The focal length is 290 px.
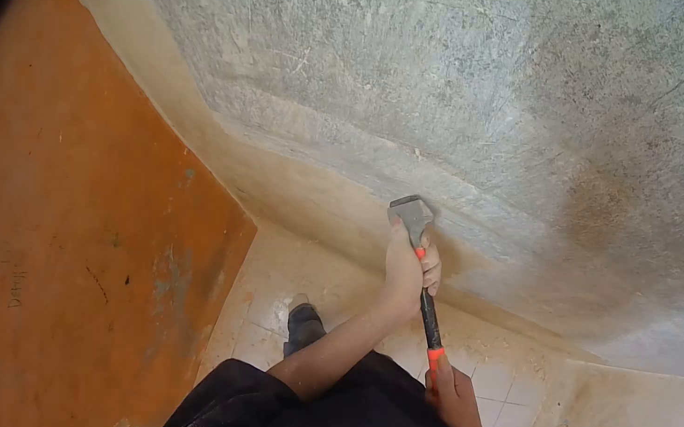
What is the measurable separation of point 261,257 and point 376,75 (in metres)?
1.301

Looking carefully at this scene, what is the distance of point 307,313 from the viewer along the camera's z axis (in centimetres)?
129.7

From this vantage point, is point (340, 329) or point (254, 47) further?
point (340, 329)

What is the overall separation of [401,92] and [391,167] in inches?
5.12

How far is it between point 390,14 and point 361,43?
0.036 metres

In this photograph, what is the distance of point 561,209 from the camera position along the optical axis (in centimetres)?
21.5

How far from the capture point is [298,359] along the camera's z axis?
0.332 meters

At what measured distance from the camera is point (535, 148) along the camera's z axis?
6.84 inches

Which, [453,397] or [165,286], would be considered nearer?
[453,397]

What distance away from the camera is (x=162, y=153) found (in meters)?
0.530

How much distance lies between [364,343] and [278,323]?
3.603ft

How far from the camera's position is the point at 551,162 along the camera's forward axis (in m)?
0.175

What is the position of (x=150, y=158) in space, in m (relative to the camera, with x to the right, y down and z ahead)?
(-0.398, -0.124, 0.493)

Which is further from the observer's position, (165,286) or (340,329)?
(165,286)

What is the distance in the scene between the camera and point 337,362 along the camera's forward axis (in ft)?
1.056

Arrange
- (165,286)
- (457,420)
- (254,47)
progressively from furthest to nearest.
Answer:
(165,286), (457,420), (254,47)

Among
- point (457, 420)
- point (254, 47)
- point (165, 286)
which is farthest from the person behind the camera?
point (165, 286)

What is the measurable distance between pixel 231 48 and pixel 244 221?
1054 millimetres

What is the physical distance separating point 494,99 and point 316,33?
0.133m

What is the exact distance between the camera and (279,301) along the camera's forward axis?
4.412ft

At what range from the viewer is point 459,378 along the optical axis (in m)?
0.320

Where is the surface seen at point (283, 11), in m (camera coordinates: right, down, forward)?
(-0.047, -0.147, 0.168)

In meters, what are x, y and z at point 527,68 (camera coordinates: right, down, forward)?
(0.101, -0.087, 0.124)
